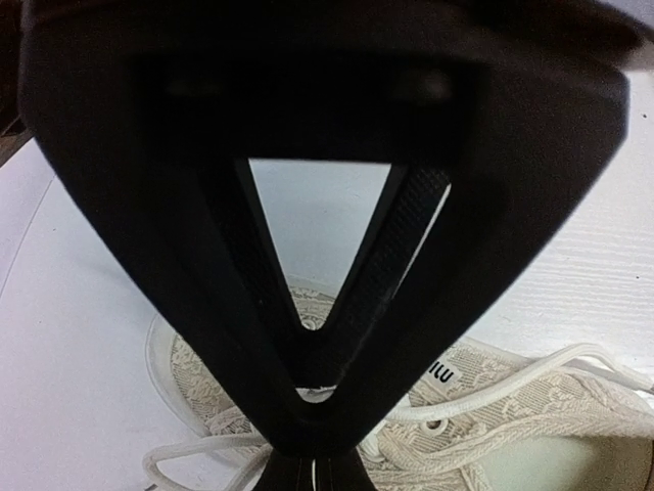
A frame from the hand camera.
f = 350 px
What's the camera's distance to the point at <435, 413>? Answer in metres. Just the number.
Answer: 0.10
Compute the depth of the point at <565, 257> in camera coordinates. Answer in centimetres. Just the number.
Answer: 15
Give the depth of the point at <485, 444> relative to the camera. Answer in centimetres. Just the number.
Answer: 8
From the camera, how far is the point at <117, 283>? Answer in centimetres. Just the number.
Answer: 26
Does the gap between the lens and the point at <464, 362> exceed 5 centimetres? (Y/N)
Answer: Y.
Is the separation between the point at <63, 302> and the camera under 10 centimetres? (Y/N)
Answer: N.
